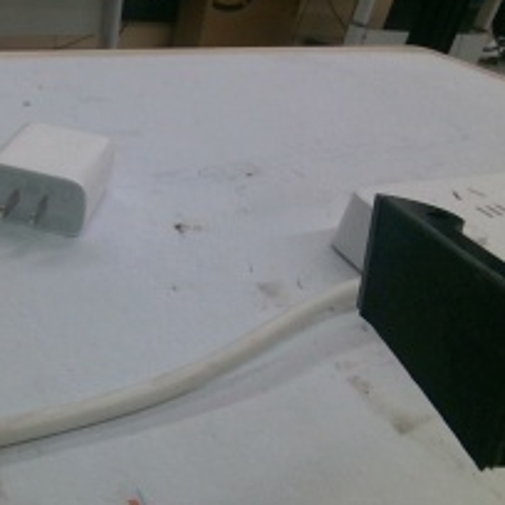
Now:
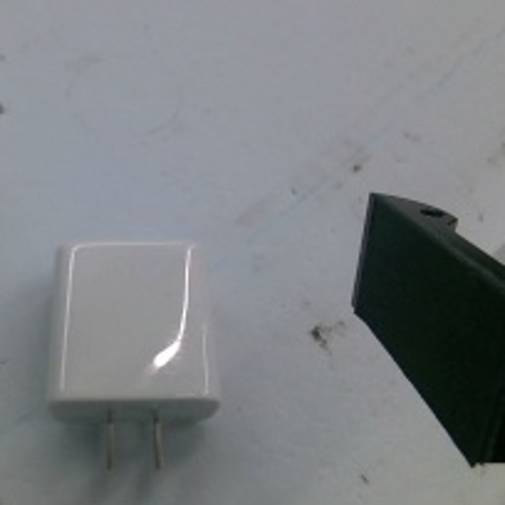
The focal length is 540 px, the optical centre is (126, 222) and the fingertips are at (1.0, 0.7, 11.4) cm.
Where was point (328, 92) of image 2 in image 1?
[248, 144]
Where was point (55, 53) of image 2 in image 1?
[76, 92]
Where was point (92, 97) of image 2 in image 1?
[88, 112]
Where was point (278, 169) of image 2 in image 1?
[194, 163]
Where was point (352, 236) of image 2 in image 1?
[229, 198]
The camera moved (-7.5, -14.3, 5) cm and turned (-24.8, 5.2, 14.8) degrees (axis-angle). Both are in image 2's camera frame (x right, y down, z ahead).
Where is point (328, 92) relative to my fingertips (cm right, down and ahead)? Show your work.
Match in image 1: (248, 144)
Lens distortion: small
Corrected for the turn = (248, 144) rotated by (24.8, -5.2, -14.8) degrees = (153, -152)
Shift in y = -152 - 92 = -244 px
Pixels from centre = -152 - 222 = -374 px
Depth = (focal length × move down - pixels from centre × move ahead) / shift = (540 × (-14.3) - (-374) × 5) / (-244) = (-7722 - (-1870)) / (-244) = -5852 / (-244) = 24.0 cm
Right of the camera = (x - centre x) × depth / focal length = (328 - 126) × 24.0 / 540 = 9.0 cm
Down from the camera = (y - centre y) × depth / focal length = (92 - 222) × 24.0 / 540 = -5.8 cm
From the fingertips = (right, down, depth) - fingertips = (9.0, -5.8, 24.0) - (1.0, 0.7, 11.4) = (8.0, -6.5, 12.6) cm
Between the fingers? no
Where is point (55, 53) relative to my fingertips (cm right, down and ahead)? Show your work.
Match in image 1: (76, 92)
Lens distortion: small
Corrected for the turn = (76, 92) rotated by (24.8, -5.2, -14.8) degrees = (-67, -176)
Shift in y = -176 - 53 = -229 px
Pixels from centre = -176 - 222 = -398 px
Depth = (focal length × move down - pixels from centre × move ahead) / shift = (540 × (-14.3) - (-398) × 5) / (-229) = (-7722 - (-1990)) / (-229) = -5732 / (-229) = 25.0 cm
Right of the camera = (x - centre x) × depth / focal length = (55 - 126) × 25.0 / 540 = -3.3 cm
Down from the camera = (y - centre y) × depth / focal length = (53 - 222) × 25.0 / 540 = -7.8 cm
From the fingertips = (right, down, depth) - fingertips = (-3.3, -7.8, 25.0) - (1.0, 0.7, 11.4) = (-4.3, -8.5, 13.6) cm
Between the fingers? no
